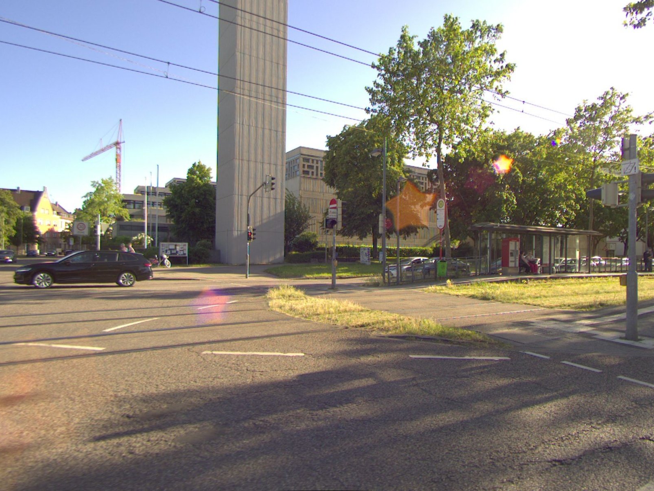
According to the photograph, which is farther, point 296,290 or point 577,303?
point 296,290

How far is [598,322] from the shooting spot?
8001 mm

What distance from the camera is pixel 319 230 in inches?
2212

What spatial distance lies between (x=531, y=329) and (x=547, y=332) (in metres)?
0.29

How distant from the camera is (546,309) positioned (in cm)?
939

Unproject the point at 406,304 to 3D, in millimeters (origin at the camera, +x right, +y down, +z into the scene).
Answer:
(2059, 1460, 10363)

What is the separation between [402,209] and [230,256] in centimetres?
2029

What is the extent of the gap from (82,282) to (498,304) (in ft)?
50.5

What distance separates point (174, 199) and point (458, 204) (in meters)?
44.6

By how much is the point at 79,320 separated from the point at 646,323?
36.3 ft

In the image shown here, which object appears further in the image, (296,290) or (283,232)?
(283,232)

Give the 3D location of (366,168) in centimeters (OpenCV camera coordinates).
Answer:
(436, -828, 4515)

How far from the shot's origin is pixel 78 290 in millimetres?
13102

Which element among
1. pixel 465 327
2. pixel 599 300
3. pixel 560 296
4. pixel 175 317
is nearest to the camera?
pixel 465 327

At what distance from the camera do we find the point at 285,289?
12629mm

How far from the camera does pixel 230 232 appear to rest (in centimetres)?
3518

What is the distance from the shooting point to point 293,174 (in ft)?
183

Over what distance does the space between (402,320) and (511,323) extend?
7.29ft

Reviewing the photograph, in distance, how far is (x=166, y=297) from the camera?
11.2m

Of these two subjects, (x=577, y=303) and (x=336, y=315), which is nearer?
(x=336, y=315)

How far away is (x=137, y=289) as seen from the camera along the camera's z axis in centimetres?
1346

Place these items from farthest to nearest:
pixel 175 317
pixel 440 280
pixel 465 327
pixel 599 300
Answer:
pixel 440 280 → pixel 599 300 → pixel 175 317 → pixel 465 327

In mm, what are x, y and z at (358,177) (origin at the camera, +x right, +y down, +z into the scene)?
(3621, -7604, 46827)
